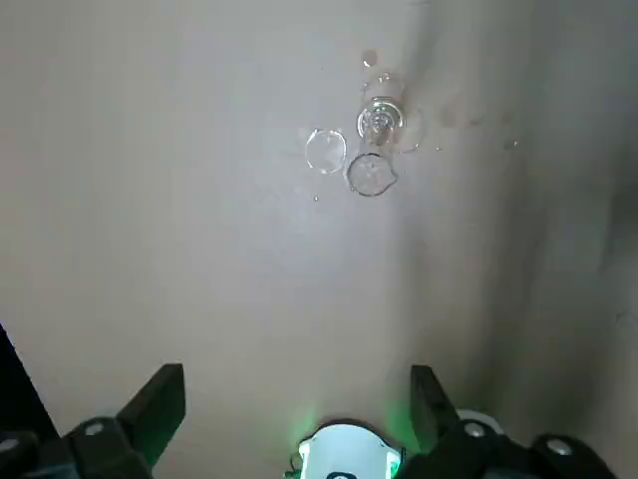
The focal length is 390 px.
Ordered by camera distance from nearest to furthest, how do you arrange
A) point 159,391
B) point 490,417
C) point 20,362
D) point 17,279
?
point 159,391
point 490,417
point 17,279
point 20,362

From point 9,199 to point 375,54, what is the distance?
60.1 centimetres

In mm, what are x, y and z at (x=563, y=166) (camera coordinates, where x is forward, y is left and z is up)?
(458, -290, 94)

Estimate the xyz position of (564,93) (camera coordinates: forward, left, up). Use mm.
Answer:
(425, -271, 168)

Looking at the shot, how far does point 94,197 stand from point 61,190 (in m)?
0.05

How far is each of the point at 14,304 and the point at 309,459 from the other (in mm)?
615

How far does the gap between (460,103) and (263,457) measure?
744 millimetres

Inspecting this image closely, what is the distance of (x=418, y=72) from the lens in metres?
0.44

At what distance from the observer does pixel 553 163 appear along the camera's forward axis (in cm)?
45.8

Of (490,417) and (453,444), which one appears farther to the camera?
(490,417)

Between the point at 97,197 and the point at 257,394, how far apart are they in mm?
434

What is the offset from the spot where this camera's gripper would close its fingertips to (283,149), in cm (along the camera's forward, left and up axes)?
(34.9, 4.0, 17.6)

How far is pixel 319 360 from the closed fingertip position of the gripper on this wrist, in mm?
517

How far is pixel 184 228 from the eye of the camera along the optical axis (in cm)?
58.2

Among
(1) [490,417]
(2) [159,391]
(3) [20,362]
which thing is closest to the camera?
(2) [159,391]

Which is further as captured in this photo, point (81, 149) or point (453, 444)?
point (81, 149)

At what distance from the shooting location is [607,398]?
0.59 meters

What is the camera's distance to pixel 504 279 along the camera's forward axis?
53.2cm

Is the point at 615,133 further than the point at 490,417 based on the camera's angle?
No

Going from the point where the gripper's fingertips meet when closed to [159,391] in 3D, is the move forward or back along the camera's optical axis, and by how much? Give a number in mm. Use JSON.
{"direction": "back", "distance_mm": 36}

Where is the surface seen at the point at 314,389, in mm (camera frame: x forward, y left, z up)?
(683, 11, -256)

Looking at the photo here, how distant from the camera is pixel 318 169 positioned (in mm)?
509

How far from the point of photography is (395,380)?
64.2 cm

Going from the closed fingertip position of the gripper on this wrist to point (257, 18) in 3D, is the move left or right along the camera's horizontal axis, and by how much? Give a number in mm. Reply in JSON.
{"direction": "left", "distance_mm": 65}

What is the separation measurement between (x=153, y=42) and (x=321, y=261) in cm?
35.7

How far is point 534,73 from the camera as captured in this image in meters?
0.42

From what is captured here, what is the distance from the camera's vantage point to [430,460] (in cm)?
7.9
